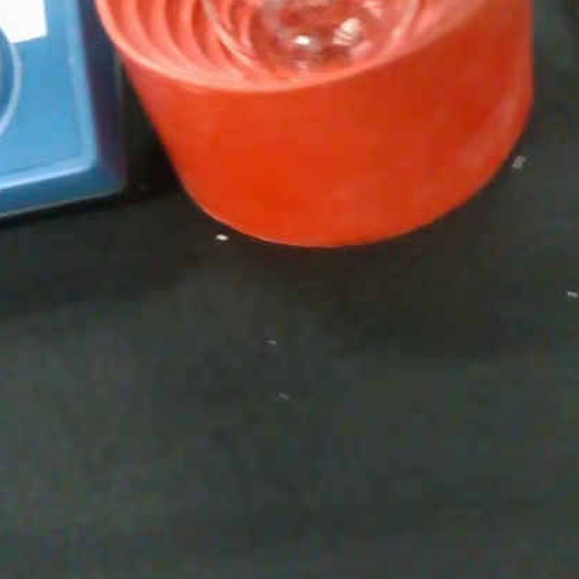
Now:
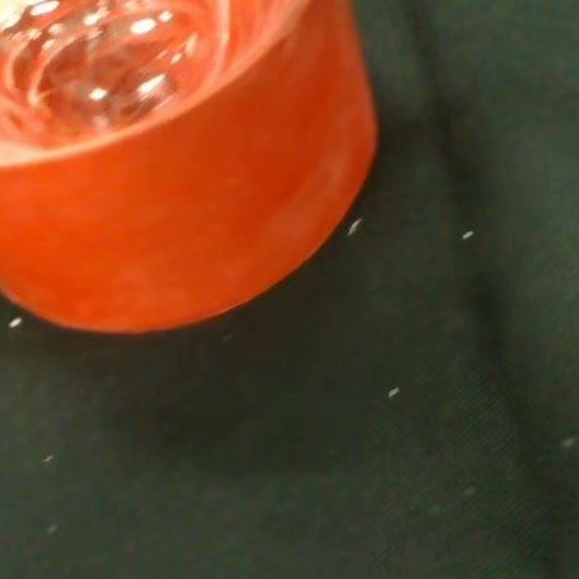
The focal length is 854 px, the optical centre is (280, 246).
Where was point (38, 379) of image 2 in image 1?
[251, 282]
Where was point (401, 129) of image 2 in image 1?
[554, 81]
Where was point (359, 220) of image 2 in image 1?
[523, 157]
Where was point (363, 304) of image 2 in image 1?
[535, 225]
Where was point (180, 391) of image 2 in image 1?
[379, 293]
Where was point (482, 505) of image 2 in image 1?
out of view
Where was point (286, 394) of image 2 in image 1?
[474, 296]
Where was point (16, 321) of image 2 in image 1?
[221, 236]
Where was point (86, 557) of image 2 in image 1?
[316, 418]
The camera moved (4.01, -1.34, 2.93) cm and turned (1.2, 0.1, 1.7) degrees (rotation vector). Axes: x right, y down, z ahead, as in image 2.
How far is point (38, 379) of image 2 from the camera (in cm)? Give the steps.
Same point in image 1: (251, 282)
Lens distortion: small
Corrected for the turn = (251, 282) rotated by (-1.2, -0.1, -1.7) degrees = (251, 301)
Shift in x = 251 - 38 = 213 px
Pixels from centre = 251 - 280 = -29 px
Depth = (focal length × move right - pixels from centre × move ahead) / shift = (854 × 4.01 - (-29) × 2.93) / 213 = (3424.54 - (-84.97)) / 213 = 3509.51 / 213 = 16.5 cm
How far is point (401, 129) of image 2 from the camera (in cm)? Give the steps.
Same point in image 1: (554, 81)
Lens distortion: small
Corrected for the turn = (554, 81) rotated by (-1.2, -0.1, -1.7) degrees = (547, 92)
Shift in x = 547 - 401 = 146 px
Pixels from centre = 547 - 280 = 267 px
Depth = (focal length × move right - pixels from centre × move ahead) / shift = (854 × 4.01 - 267 × 2.93) / 146 = (3424.54 - 782.31) / 146 = 2642.23 / 146 = 18.1 cm
